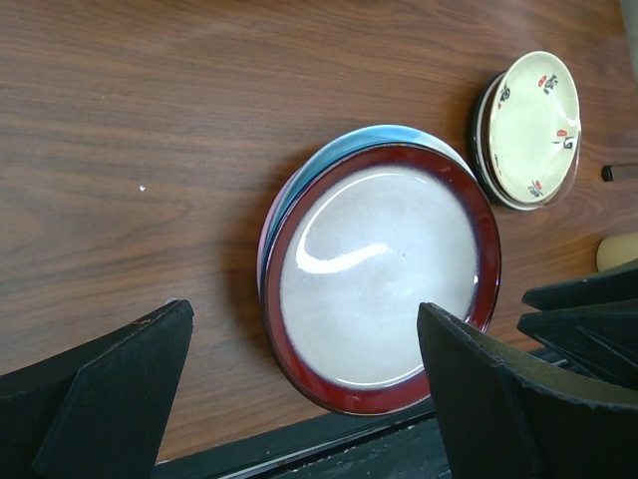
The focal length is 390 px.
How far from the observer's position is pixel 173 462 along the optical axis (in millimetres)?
279

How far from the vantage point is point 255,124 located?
29.5 centimetres

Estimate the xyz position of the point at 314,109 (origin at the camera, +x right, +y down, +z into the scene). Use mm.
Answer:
(-9, -109, 319)

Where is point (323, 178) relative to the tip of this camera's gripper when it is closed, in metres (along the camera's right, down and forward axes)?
(0.007, -0.066, 0.106)

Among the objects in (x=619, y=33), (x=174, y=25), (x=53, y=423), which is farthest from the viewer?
(x=619, y=33)

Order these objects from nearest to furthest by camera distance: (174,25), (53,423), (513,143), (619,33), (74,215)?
(53,423) → (74,215) → (174,25) → (513,143) → (619,33)

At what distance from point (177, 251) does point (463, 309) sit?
0.236m

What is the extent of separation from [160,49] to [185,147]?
0.217ft

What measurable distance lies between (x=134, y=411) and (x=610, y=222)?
0.661 m

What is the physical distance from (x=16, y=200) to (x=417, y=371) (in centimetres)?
30.3

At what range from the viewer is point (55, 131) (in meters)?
0.234

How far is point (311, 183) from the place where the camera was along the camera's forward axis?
0.250 m

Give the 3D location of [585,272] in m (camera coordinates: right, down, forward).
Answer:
(0.362, 0.042, 0.535)

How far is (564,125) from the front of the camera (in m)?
0.436

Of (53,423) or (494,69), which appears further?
(494,69)

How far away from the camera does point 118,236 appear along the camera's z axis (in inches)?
9.98

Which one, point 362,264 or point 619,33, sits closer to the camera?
point 362,264

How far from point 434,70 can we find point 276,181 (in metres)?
0.204

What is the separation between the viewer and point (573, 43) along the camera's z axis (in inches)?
19.50

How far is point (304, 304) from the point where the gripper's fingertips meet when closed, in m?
0.129

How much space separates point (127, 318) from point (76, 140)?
118 millimetres

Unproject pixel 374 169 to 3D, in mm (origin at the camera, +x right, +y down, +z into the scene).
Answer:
(34, -52, 275)

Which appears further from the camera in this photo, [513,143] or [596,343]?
[513,143]

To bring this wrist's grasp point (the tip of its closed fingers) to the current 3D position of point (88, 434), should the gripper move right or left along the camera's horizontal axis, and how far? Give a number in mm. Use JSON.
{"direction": "left", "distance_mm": 42}

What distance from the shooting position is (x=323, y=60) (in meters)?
0.321

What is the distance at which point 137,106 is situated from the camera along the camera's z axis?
25.5 centimetres

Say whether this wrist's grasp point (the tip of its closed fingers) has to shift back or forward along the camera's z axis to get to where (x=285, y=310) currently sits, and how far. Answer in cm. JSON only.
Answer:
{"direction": "forward", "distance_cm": 11.9}
